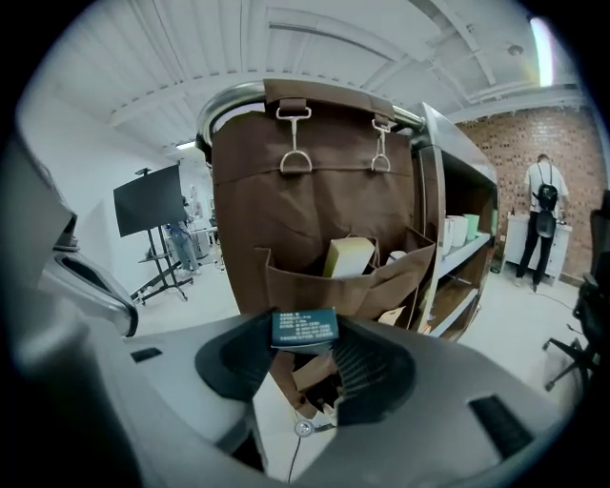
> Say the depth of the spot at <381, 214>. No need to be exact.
The spot at <381, 214> sits about 18cm away.
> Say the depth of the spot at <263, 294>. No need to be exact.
The spot at <263, 294> sits about 16cm away.
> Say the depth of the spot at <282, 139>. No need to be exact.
The spot at <282, 139> sits about 11cm away.
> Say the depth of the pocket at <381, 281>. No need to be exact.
The pocket at <381, 281> sits about 15cm away.
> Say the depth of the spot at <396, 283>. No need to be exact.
The spot at <396, 283> sits about 16cm away.
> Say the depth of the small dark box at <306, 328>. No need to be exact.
The small dark box at <306, 328> sits about 8cm away.
